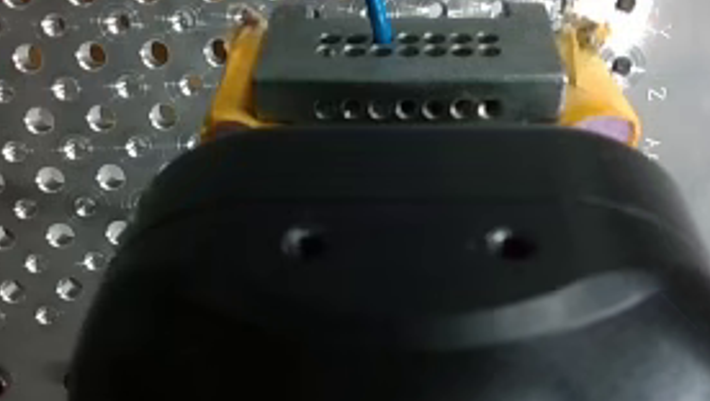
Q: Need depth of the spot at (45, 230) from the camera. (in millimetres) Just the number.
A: 269
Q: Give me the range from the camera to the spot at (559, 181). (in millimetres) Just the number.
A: 84
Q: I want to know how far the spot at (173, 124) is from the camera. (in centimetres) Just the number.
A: 25.7
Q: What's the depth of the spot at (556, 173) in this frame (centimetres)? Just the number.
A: 8.6
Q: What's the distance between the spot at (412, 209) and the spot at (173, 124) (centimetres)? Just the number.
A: 19.0
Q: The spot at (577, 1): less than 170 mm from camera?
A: No
